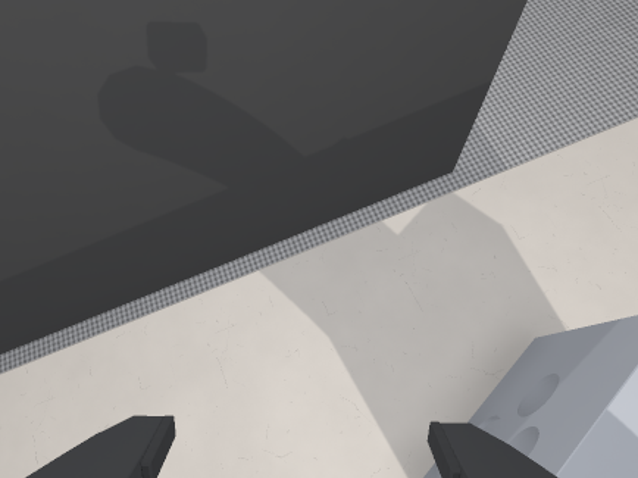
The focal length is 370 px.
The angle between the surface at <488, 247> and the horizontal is 0°.
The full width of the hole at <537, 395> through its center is 3.5 cm.
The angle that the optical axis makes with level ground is 68°.
